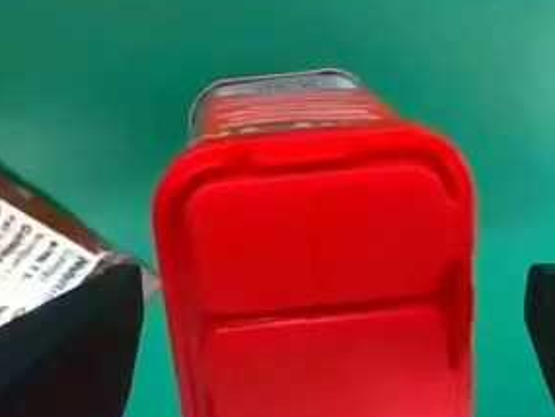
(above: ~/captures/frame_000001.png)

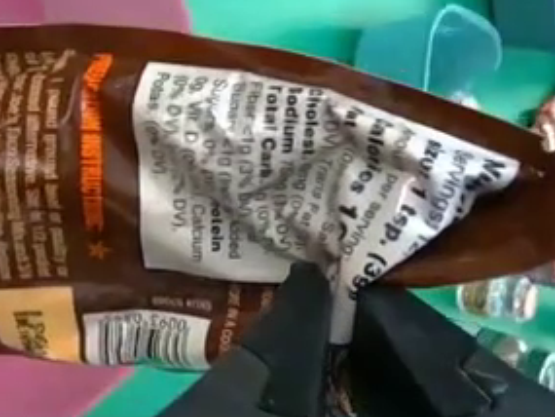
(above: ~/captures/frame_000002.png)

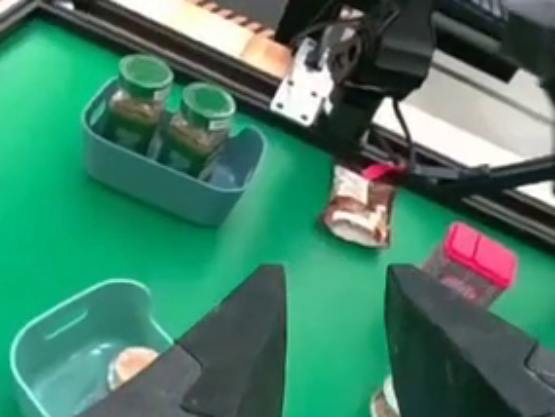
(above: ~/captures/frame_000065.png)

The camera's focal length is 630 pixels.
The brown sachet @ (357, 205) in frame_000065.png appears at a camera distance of 64.7 cm.
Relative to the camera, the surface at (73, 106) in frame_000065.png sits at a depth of 61.9 cm.
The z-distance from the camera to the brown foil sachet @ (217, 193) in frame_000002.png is 10.7 cm.
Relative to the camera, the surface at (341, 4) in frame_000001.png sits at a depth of 16.2 cm.
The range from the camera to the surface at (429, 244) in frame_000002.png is 10.1 cm.
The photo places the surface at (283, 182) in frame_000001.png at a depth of 9.1 cm.
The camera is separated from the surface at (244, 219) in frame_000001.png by 9.2 cm.
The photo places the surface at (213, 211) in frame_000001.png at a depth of 9.2 cm.
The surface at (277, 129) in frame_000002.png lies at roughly 10.4 cm from the camera.
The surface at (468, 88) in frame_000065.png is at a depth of 288.3 cm.
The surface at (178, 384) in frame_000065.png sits 6.6 cm from the camera.
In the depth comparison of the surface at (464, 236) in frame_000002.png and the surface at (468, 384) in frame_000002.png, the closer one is the surface at (468, 384) in frame_000002.png.
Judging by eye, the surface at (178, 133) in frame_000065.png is 52.4 cm from the camera.
